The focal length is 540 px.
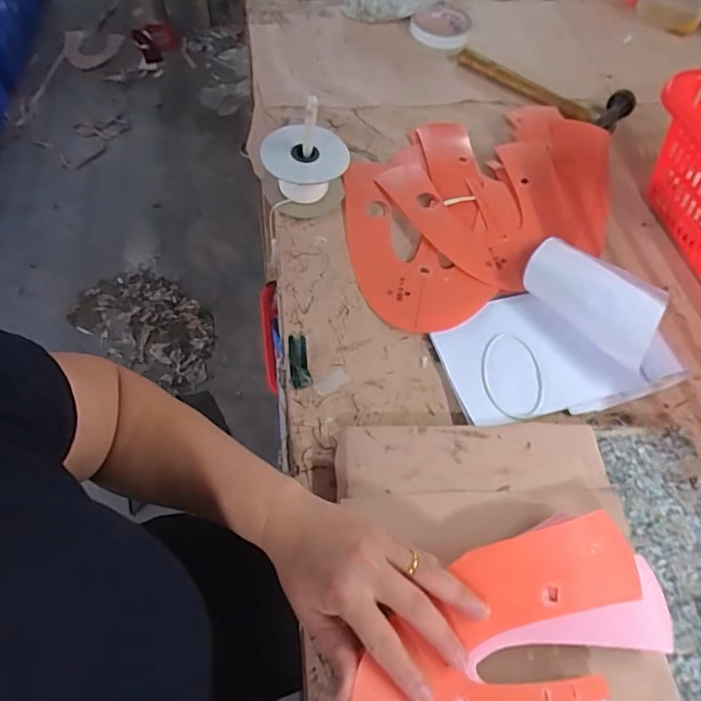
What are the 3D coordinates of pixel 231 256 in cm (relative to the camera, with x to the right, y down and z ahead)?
(-30.9, -24.4, 140.0)

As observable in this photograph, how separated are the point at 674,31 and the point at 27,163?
150.7 centimetres

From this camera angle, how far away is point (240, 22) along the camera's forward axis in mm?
1716

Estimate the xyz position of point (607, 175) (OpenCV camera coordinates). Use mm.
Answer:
(306, -208, 638)

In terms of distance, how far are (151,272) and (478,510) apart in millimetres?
1167

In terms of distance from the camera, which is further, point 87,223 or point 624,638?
point 87,223

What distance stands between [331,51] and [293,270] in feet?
1.265

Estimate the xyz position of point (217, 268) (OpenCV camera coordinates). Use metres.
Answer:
(-0.347, -0.213, 1.402)

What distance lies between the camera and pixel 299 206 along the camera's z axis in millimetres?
578

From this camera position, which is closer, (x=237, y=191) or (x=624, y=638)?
(x=624, y=638)

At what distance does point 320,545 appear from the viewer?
1.152 ft

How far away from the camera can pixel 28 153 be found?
4.781 ft

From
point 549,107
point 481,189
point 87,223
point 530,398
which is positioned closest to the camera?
point 530,398

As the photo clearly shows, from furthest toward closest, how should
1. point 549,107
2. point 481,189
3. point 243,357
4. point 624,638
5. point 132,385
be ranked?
point 243,357 > point 549,107 > point 481,189 > point 132,385 > point 624,638

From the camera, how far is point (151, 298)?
133.4 cm

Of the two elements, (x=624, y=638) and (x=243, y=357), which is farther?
(x=243, y=357)

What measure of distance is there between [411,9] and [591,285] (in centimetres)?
50.3

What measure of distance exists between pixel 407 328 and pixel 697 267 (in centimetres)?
32.6

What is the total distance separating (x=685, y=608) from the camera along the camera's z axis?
392 millimetres

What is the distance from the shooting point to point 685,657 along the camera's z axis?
376 mm

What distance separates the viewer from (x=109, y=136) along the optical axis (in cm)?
151.9

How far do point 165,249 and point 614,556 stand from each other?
1283mm

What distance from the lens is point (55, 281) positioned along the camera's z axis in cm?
130.8
